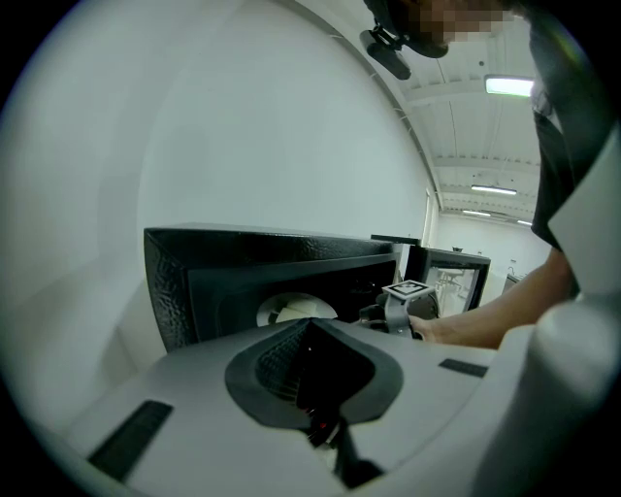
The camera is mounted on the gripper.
less depth (the open black box at column 194, row 276 vs point column 334, row 182)	open black box at column 194, row 276
point column 318, row 217 vs point column 375, row 350 closest	point column 375, row 350
closer to camera (point column 215, row 333 vs point column 390, row 164)	point column 215, row 333
point column 180, row 184 depth estimate (centimetres)	37.2
point column 295, row 308 observed depth (centimetres)	26.9
